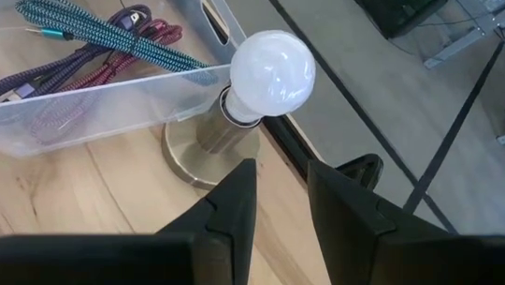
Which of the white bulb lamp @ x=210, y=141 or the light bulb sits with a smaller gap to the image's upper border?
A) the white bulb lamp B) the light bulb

B

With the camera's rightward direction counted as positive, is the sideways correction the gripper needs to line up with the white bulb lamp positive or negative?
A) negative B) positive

A

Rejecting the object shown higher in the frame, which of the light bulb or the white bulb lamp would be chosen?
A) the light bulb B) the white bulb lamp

B

